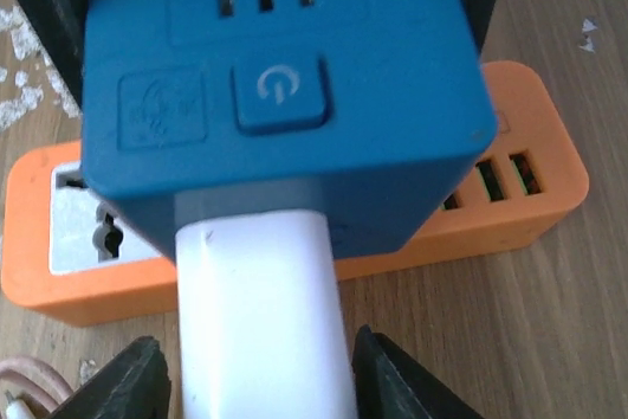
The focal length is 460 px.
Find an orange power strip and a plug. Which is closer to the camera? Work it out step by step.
Orange power strip: at (530, 179), depth ≈ 12.5 cm
Plug: at (283, 63), depth ≈ 6.5 cm
Compare the depths: 6.5 < 12.5
Closer: plug
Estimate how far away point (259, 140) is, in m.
0.063
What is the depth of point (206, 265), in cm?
7.2
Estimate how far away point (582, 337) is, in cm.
13.3
